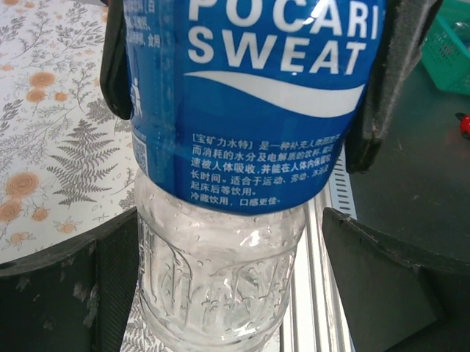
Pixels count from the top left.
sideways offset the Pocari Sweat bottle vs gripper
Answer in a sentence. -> My estimate is 0.2 cm right.
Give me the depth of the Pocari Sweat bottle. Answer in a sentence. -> It's roughly 5.1 cm from the lens.
